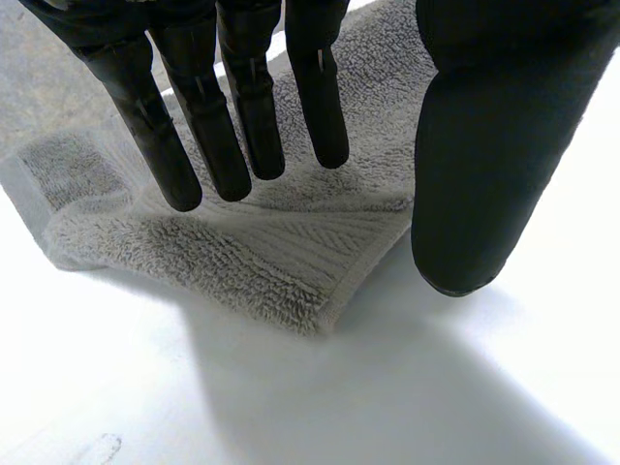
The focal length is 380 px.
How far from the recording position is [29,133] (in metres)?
0.53

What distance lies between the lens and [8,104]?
1.675 feet

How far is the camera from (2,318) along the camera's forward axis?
18.1 cm

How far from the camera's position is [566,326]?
0.406ft

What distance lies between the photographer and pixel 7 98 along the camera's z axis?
508 mm

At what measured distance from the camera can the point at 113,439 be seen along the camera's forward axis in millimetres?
122

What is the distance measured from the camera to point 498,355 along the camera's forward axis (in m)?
0.12

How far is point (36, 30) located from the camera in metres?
0.49

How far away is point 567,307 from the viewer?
0.13m
